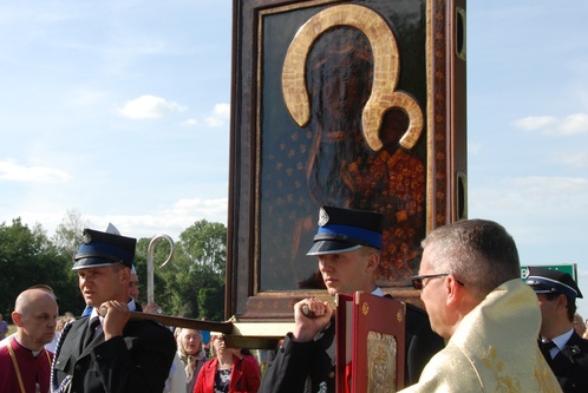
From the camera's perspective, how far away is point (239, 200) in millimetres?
5328

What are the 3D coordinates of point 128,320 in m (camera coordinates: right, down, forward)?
(-0.80, 0.60, 4.53)

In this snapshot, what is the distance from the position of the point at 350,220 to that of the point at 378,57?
3.91ft

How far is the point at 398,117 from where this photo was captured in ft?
16.2

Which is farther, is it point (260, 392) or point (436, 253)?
point (260, 392)

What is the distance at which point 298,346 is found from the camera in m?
3.92

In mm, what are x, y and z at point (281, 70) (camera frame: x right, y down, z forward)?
(-70, -712, 5330)

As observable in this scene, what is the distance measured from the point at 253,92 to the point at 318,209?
2.61ft

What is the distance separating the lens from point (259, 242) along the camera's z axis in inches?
208

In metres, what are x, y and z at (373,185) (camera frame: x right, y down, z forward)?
(0.42, -0.06, 5.00)

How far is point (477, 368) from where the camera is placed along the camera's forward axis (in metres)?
2.56

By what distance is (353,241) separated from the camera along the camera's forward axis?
13.7 ft

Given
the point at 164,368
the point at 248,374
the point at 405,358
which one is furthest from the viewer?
the point at 248,374

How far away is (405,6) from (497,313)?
2.67m

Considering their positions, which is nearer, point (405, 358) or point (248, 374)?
point (405, 358)

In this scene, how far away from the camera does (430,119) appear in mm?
4838

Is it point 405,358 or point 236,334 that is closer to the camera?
point 405,358

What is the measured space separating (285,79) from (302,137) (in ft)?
1.16

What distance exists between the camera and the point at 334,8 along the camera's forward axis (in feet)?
17.1

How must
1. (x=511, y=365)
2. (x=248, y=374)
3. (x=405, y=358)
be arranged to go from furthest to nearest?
(x=248, y=374), (x=405, y=358), (x=511, y=365)

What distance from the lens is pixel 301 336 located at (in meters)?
3.94

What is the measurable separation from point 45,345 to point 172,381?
2010mm

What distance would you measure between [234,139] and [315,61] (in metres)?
0.65
